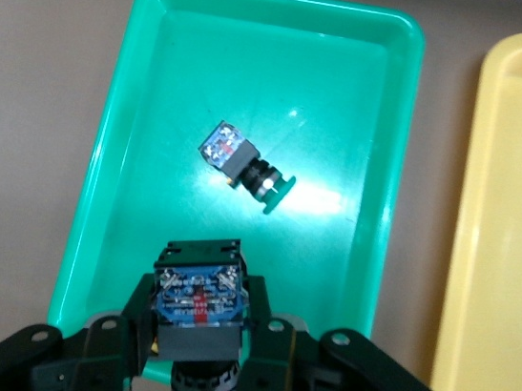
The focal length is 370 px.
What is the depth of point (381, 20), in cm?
30.6
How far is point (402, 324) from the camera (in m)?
0.296
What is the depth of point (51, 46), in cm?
35.9
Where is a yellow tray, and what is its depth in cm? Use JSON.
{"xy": [485, 347], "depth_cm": 28.7}
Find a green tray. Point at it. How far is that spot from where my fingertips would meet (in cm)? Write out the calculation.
Where the fingertips would meet: at (205, 298), depth ≈ 16.4 cm
Green tray: at (313, 75), depth ≈ 33.0 cm
Forward = object depth - fingertip depth = 33.0 - 16.4 = 16.6 cm
Right of the fingertips ≈ 8.6 cm
Down from the fingertips ≈ -13.8 cm
Total distance = sqrt(forward^2 + right^2 + down^2) = sqrt(16.6^2 + 8.6^2 + (-13.8)^2) = 23.2 cm
